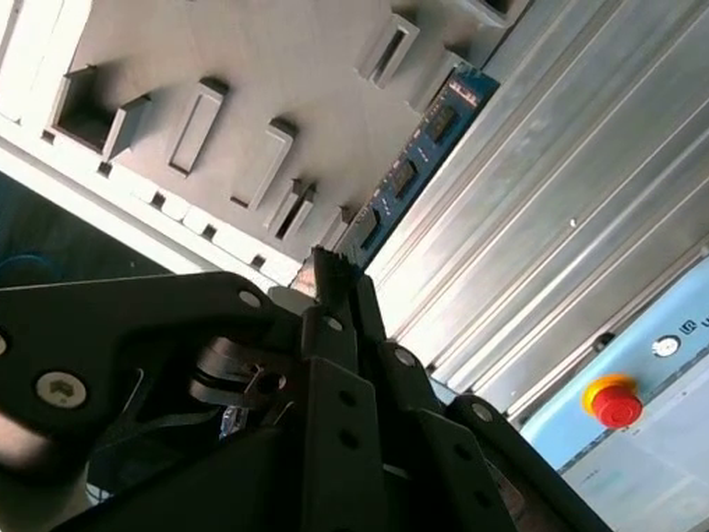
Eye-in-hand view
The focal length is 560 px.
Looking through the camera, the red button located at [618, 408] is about 36.5 centimetres away.
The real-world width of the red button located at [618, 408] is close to 2.9 centimetres.
